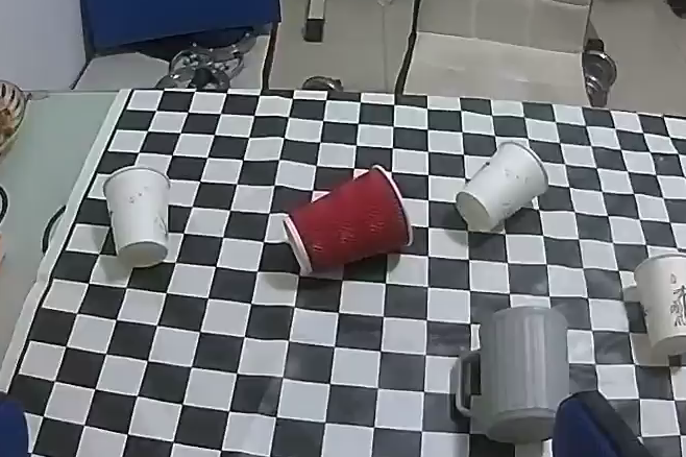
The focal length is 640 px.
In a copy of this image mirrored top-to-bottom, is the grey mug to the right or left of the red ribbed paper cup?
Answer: right
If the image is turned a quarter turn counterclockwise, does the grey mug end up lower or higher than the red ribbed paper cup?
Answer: higher
